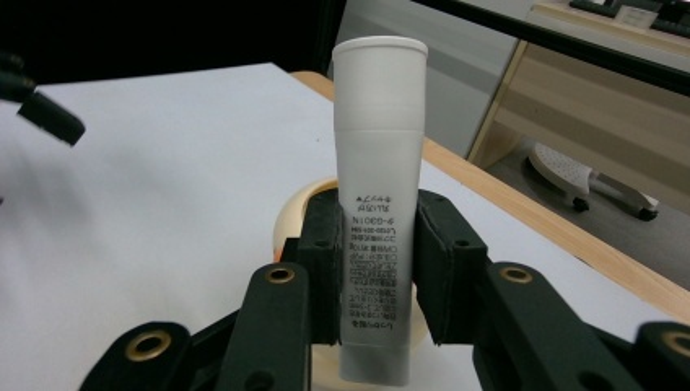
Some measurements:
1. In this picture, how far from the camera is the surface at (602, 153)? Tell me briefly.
About 1.26 metres.
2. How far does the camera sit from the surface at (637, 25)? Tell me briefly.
Looks like 1.21 metres.
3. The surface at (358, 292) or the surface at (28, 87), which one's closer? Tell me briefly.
the surface at (358, 292)
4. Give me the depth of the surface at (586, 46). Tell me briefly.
About 0.90 metres.
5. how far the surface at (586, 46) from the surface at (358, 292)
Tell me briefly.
The distance is about 1.10 metres.
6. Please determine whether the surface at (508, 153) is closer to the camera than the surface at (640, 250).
nope
